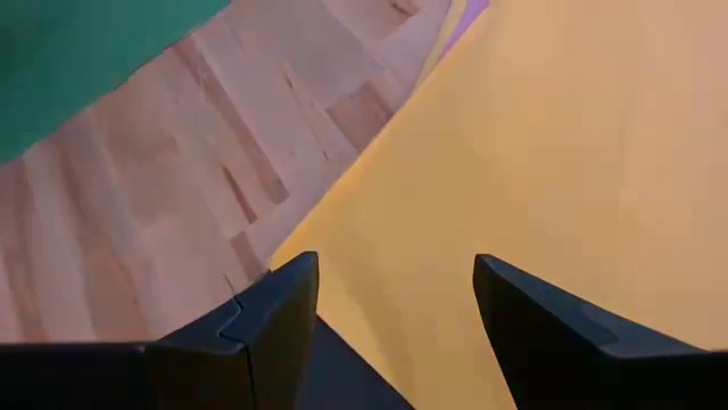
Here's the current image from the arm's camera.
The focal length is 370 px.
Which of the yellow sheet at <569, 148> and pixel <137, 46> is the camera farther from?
Pixel <137, 46> is farther.
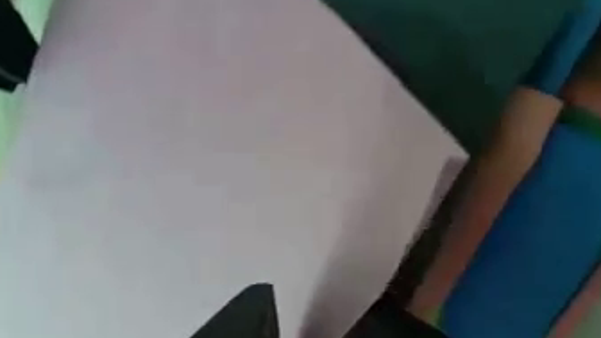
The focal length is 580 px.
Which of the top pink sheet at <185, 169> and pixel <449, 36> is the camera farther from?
The top pink sheet at <185, 169> is farther.
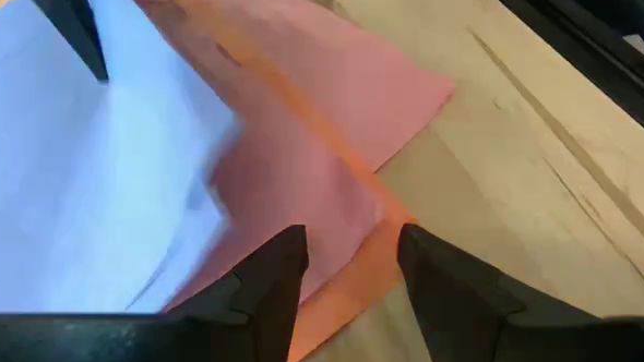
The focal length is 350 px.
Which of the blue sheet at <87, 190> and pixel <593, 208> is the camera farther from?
The blue sheet at <87, 190> is farther.
